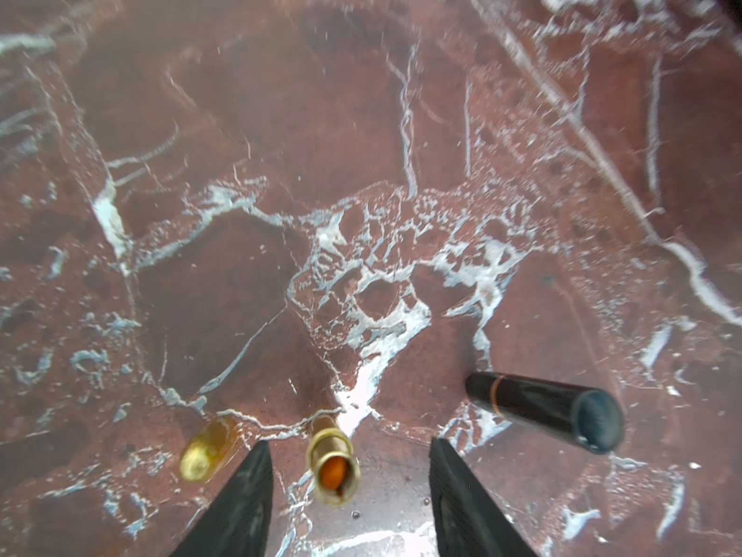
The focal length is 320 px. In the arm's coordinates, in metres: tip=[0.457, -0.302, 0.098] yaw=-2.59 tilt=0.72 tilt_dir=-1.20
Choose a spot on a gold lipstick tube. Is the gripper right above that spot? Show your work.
Gold lipstick tube: pixel (332, 469)
Where the gripper would land: (329, 409)
Error right in the picture ≈ -0.003 m
Error up in the picture ≈ -0.011 m
Picture right, in the arm's axes = (cos(yaw), sin(yaw)) = (cos(-2.59), sin(-2.59)) = (-0.852, -0.524)
Picture up, in the arm's axes = (-sin(yaw), cos(yaw)) = (0.524, -0.852)
Move = error right × picture right + error up × picture up = -0.003 × (-0.852, -0.524) + (-0.011) × (0.524, -0.852) = (-0.003, 0.011) m
Goal = tip + move = (0.457, -0.302) + (-0.003, 0.011) = (0.454, -0.291) m
Length of the move = √((-0.003)² + 0.011²) = 0.011 m
Lined up (within 0.02 m)? 0.011 < 0.02, so yes
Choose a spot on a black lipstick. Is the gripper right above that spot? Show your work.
Black lipstick: pixel (545, 413)
Where the gripper would land: (329, 409)
Error right in the picture ≈ 0.077 m
Error up in the picture ≈ 0.007 m
Picture right, in the arm's axes = (cos(yaw), sin(yaw)) = (cos(-2.59), sin(-2.59)) = (-0.852, -0.524)
Picture up, in the arm's axes = (-sin(yaw), cos(yaw)) = (0.524, -0.852)
Move = error right × picture right + error up × picture up = 0.077 × (-0.852, -0.524) + 0.007 × (0.524, -0.852) = (-0.062, -0.046) m
Goal = tip + move = (0.457, -0.302) + (-0.062, -0.046) = (0.395, -0.348) m
Length of the move = √((-0.062)² + (-0.046)²) = 0.077 m
Lined up (within 0.02 m)? 0.077 ≥ 0.02, so no
